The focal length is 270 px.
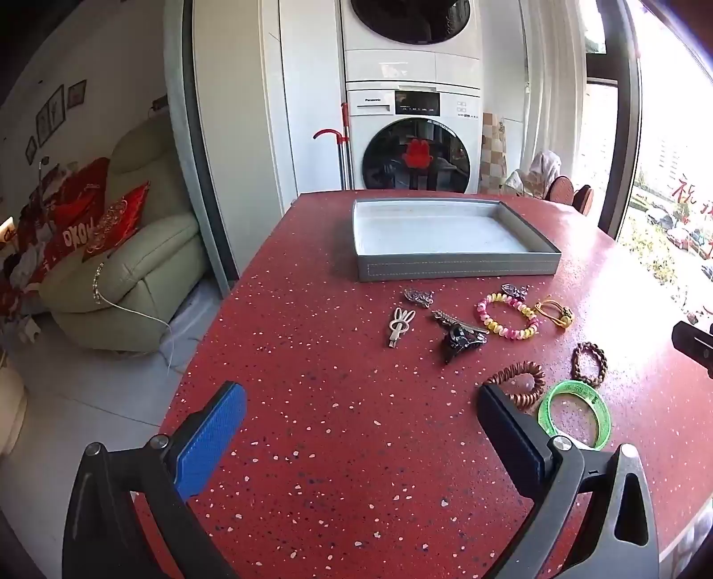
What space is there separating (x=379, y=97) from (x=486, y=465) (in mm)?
1223

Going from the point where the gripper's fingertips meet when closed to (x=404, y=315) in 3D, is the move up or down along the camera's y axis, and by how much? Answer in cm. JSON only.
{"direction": "up", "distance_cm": 2.3}

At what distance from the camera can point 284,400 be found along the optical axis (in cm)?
21.4

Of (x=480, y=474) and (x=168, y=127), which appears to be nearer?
(x=480, y=474)

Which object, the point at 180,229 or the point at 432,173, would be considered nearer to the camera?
the point at 180,229

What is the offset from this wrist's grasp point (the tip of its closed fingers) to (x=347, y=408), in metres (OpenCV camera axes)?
(-0.009, 0.047, 0.074)

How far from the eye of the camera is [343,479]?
0.160m

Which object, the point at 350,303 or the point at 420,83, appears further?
the point at 420,83

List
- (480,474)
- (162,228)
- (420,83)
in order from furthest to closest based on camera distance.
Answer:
1. (420,83)
2. (162,228)
3. (480,474)

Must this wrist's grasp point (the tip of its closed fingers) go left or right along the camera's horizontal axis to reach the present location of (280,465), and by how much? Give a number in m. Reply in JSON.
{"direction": "left", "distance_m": 0.057}

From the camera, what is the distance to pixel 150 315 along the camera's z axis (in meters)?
0.751

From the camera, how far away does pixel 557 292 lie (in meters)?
0.297

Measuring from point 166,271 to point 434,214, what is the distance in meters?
0.896

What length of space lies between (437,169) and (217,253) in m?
1.036

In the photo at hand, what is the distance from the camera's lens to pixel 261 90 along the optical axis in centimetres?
65.8

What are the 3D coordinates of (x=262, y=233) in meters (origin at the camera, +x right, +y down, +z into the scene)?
(-0.382, -0.280, 1.007)

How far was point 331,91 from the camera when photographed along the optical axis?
35.60 inches

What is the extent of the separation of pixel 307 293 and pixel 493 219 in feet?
1.261

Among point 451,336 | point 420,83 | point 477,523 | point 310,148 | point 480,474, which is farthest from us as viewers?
point 310,148

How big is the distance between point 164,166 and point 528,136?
1.753m

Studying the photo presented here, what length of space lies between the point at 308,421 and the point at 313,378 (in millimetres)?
42

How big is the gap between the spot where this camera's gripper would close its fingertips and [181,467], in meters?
0.091

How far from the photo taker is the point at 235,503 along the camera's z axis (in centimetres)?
14.2

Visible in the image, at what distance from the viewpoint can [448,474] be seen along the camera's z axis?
0.156 meters

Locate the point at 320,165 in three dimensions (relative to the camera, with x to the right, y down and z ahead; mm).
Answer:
(-179, -630, 1128)

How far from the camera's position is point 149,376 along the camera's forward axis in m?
0.879

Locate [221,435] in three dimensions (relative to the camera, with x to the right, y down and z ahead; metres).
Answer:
(-0.051, 0.049, 0.085)
